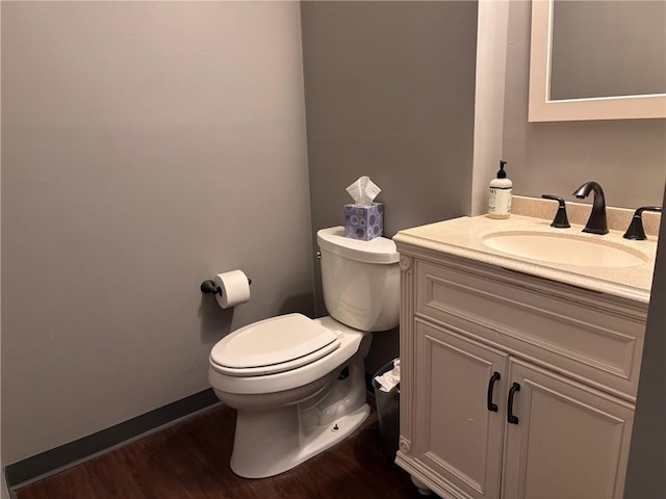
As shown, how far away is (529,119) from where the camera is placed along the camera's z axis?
156 cm

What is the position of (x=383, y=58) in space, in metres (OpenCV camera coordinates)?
(0.18, -0.69, 1.80)

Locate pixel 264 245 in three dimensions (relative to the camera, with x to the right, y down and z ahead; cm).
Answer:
(-30, -2, 218)

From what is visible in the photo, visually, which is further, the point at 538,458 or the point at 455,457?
the point at 455,457

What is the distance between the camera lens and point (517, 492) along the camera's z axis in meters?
1.25

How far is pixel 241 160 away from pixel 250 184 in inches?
4.2

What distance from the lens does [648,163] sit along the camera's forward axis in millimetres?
1340

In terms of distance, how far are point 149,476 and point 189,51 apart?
1540 millimetres

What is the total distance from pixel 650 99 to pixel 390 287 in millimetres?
931

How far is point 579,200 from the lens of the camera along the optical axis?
150cm

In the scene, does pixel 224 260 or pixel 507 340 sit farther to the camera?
pixel 224 260

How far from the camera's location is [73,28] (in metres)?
1.58

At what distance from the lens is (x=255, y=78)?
2016mm

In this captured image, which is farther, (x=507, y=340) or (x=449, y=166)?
(x=449, y=166)

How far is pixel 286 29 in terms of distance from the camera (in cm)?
207

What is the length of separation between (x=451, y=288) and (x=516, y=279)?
8.4 inches

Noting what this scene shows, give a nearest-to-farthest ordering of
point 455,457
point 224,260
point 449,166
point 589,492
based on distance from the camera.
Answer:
point 589,492 < point 455,457 < point 449,166 < point 224,260

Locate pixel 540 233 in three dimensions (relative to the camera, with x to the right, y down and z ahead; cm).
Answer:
(60, -5, 144)

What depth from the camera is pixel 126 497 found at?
1.67 meters

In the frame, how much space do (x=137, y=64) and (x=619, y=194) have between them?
1.60m

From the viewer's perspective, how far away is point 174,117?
1.83 meters

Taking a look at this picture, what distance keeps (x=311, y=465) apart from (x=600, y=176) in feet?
4.45

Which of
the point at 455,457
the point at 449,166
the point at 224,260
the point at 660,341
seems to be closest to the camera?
the point at 660,341
